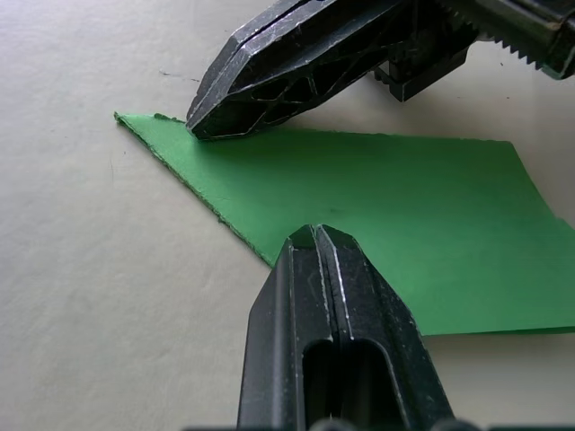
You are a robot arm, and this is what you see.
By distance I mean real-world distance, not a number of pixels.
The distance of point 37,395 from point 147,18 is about 14 cm.
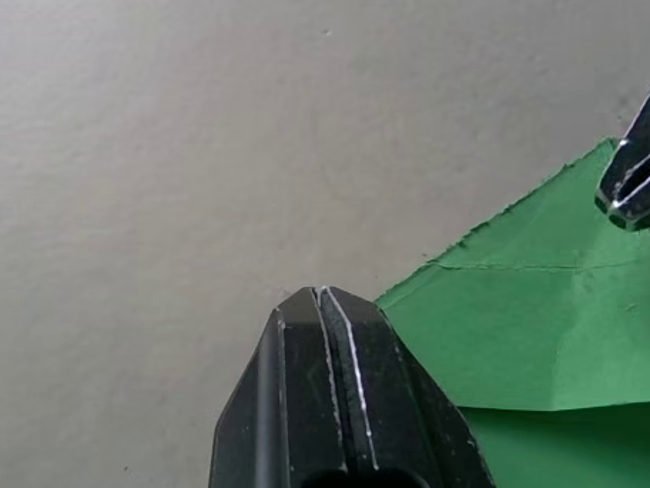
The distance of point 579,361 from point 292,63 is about 10 cm.
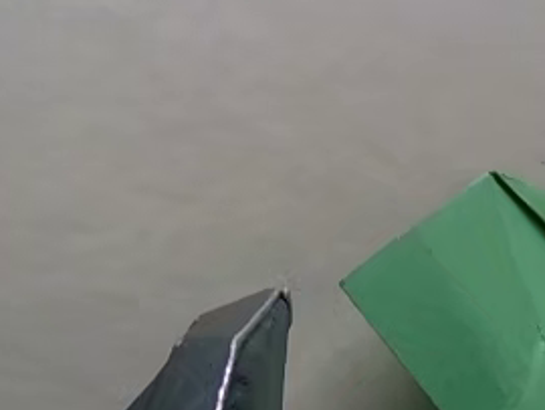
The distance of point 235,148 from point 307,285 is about 3 cm.
